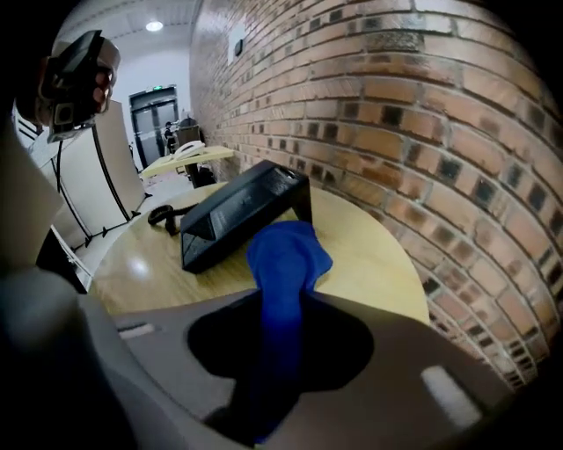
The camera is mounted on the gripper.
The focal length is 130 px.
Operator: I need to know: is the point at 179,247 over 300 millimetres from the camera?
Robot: No
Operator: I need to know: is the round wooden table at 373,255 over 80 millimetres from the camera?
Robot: Yes
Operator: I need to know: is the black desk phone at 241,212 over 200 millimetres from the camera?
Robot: No
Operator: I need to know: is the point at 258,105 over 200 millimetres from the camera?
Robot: Yes
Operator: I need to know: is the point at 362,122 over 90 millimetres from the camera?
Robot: Yes
